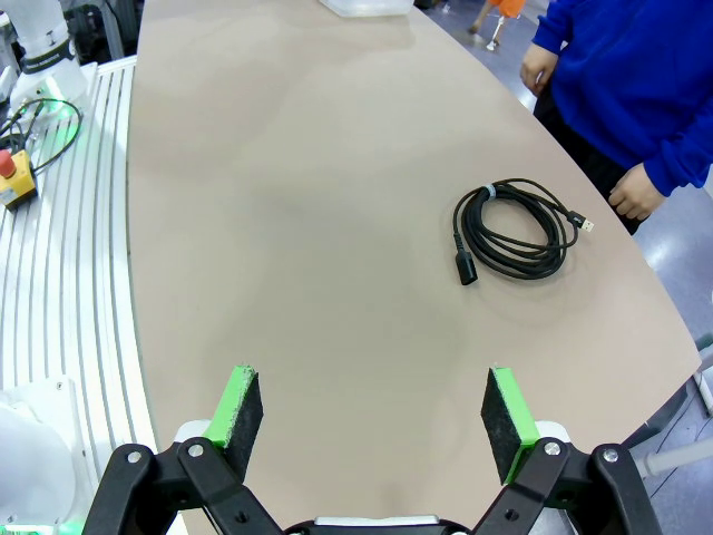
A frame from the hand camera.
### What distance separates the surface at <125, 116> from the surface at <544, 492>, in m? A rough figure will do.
0.88 metres

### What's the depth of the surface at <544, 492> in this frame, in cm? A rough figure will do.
7 centimetres

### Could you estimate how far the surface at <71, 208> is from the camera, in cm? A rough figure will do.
55 centimetres

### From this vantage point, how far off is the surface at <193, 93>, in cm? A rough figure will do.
51 centimetres

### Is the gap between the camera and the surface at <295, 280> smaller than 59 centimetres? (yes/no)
yes

